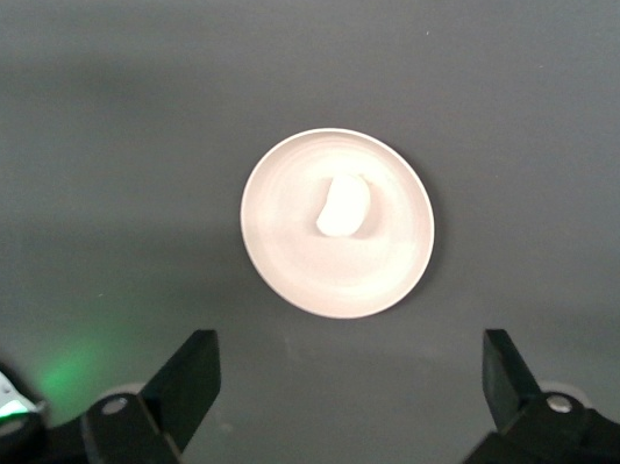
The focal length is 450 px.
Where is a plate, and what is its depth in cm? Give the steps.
Pixel: (351, 277)
Edges: (241, 223), (433, 223)
Size in pixels = 433 - 241 = 192 px
Physical size ≈ 20.1 cm
Depth = focal length · physical size / size in pixels = 450 · 20.1 / 192 = 47.1 cm
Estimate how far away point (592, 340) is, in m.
0.460
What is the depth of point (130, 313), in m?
0.541
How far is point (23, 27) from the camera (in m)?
0.481
